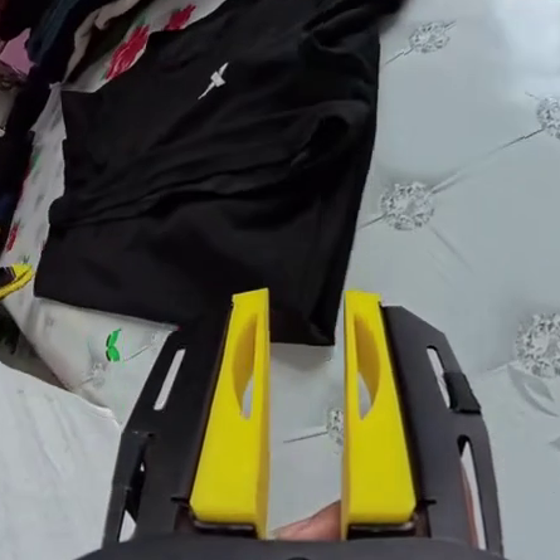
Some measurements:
Q1. please estimate depth for the point at (446, 249)
Options: 241 mm | 146 mm
A1. 241 mm

Q2. What's the camera's distance to the point at (273, 54)?
Options: 355 mm | 114 mm | 201 mm
A2. 355 mm

Q3. Does the point at (292, 303) or the point at (113, 370) sit farther from the camera?
Options: the point at (292, 303) | the point at (113, 370)
A3. the point at (113, 370)

Q4. i need the depth for the point at (228, 165)
Options: 249 mm | 373 mm | 559 mm
A4. 373 mm

Q5. How far does the camera sit from the point at (68, 278)?
Options: 1198 mm | 553 mm | 2599 mm | 255 mm
A5. 553 mm

Q6. What distance is the point at (122, 101) from the camera at?
Options: 588 mm | 362 mm | 223 mm
A6. 588 mm

